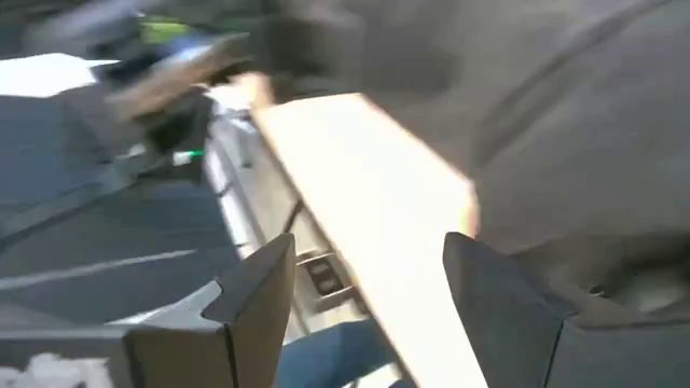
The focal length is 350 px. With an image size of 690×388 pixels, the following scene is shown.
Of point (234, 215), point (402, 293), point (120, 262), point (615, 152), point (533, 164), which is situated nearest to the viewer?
point (615, 152)

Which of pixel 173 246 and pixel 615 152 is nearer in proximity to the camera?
pixel 615 152

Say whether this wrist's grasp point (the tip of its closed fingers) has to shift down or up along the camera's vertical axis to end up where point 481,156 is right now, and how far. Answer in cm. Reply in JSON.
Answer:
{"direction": "up", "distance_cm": 4.2}

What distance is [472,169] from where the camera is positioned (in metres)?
0.218

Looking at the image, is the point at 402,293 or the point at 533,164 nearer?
the point at 533,164

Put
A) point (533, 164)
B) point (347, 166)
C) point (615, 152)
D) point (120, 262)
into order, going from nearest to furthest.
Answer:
point (615, 152)
point (533, 164)
point (347, 166)
point (120, 262)

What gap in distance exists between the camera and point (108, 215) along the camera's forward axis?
2.465 m

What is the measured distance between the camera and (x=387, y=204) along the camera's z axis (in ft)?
0.974

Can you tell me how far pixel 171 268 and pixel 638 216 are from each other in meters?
2.708

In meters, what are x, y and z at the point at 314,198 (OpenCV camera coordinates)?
(-0.033, 0.005, 0.388)

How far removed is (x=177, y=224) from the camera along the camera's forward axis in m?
2.670

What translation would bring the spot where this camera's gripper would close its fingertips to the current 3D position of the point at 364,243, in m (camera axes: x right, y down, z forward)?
(0.008, 0.026, 0.215)

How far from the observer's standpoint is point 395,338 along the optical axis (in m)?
0.302

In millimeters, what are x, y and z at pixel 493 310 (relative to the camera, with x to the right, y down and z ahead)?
(37, 29, 87)

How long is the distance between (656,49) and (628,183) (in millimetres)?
59

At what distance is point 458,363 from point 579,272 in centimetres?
11.5

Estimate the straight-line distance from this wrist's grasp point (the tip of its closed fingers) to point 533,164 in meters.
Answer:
0.129

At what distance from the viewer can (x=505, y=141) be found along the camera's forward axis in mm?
201

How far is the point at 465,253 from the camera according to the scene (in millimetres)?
102

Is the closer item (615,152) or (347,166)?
(615,152)

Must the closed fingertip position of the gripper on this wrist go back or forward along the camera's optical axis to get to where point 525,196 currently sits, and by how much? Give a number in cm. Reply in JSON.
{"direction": "forward", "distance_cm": 8.6}

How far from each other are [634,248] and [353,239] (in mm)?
219

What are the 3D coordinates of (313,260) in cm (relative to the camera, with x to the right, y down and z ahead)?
(-3.1, 6.5, 34.9)

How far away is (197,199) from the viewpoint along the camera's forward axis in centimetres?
289.0

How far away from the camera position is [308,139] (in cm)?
38.5

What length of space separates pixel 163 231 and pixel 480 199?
2780mm

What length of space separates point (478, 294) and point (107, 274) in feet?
8.845
